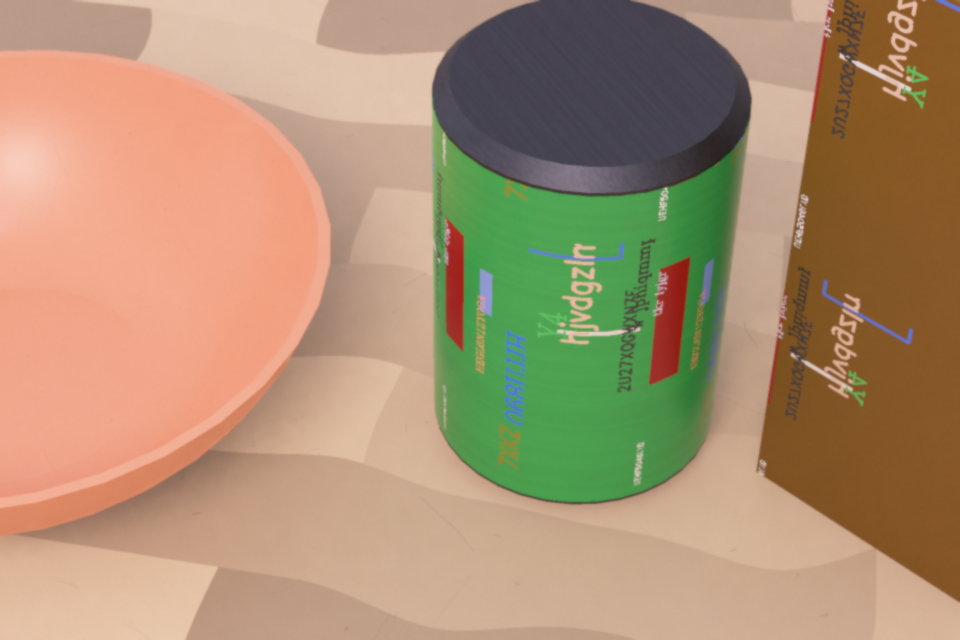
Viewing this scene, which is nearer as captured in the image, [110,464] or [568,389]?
[568,389]

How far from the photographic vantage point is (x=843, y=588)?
19.39 inches

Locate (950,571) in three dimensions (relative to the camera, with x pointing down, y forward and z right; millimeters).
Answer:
(61, 485, 114)

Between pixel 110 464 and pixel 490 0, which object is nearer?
pixel 110 464

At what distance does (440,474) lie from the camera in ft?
1.702

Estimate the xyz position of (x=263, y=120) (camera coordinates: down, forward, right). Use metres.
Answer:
(-0.054, 0.546, -0.059)

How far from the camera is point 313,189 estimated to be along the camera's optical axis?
0.525 metres

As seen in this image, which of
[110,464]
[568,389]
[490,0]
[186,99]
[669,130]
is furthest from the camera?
[490,0]

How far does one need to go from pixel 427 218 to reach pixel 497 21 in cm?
12.5

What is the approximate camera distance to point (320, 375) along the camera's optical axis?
54.5cm

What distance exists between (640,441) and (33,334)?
0.173 metres

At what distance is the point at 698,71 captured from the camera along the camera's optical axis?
463mm

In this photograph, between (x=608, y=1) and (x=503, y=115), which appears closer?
(x=503, y=115)

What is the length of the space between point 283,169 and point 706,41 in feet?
0.419

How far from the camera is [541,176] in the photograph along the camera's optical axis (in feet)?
1.437

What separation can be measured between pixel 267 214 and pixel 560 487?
0.369ft

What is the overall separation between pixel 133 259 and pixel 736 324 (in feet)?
0.560

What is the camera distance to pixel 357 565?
1.628 feet

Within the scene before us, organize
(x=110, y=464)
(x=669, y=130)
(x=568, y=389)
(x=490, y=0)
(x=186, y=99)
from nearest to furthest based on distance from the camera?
(x=669, y=130)
(x=568, y=389)
(x=110, y=464)
(x=186, y=99)
(x=490, y=0)

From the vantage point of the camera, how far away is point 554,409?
1.587 ft

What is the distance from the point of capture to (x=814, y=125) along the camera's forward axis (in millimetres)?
441

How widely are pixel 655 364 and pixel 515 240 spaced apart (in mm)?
51

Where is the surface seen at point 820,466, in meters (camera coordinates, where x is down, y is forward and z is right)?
(0.037, 0.500, 0.085)
